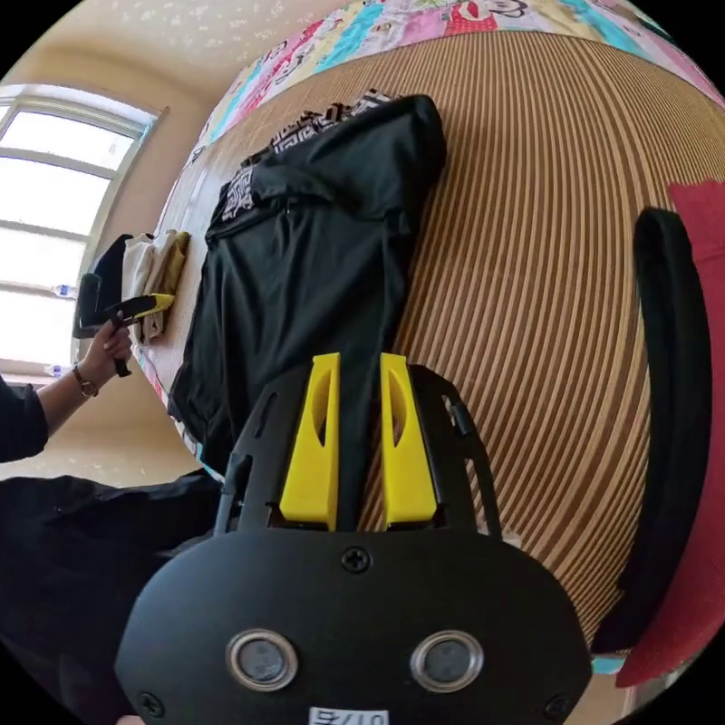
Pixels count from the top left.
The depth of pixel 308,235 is 0.290 meters.
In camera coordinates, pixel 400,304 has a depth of 0.216 meters.
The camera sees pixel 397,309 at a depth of 0.216 meters.
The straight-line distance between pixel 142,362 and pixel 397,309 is 0.951 meters.
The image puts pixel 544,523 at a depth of 0.150 meters.
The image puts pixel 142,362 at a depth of 0.702 meters.
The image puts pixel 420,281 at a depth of 0.214 meters.
